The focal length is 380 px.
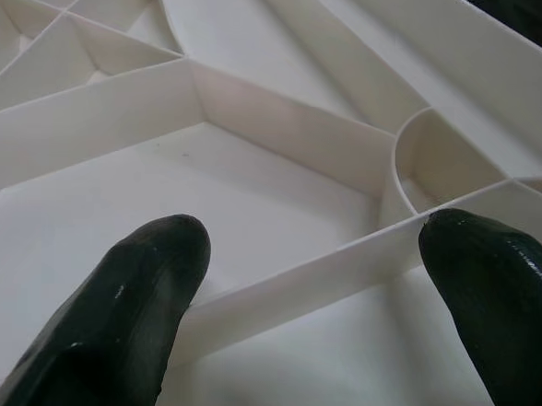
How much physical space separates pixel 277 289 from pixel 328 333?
27 mm

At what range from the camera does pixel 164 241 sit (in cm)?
7.7

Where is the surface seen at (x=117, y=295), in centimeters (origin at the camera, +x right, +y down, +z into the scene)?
(-2.5, 1.5, 6.0)

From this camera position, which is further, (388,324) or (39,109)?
(39,109)

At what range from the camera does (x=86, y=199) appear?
0.495 feet

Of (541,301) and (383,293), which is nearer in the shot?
(541,301)

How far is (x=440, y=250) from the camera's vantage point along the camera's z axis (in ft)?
0.29

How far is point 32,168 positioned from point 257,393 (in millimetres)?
128

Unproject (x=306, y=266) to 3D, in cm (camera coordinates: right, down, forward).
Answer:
(0.9, 1.6, 9.2)

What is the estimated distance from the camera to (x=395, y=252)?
0.329 ft

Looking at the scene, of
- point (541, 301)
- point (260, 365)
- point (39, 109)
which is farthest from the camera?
point (39, 109)

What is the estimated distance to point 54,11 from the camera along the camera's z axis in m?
0.20

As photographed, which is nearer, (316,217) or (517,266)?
(517,266)

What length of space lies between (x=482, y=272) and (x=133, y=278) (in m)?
0.07

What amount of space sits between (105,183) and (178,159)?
0.102ft

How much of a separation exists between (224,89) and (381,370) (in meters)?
0.12

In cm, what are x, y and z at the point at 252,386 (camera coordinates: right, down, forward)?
(-0.5, 5.0, 10.1)

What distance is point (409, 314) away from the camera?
0.11 m

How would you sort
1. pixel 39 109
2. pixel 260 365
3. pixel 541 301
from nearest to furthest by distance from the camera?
pixel 541 301 → pixel 260 365 → pixel 39 109

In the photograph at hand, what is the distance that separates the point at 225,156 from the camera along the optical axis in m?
0.16

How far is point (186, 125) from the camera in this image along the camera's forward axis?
171 millimetres

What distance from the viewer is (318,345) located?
0.348 feet

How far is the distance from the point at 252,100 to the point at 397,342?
0.10m
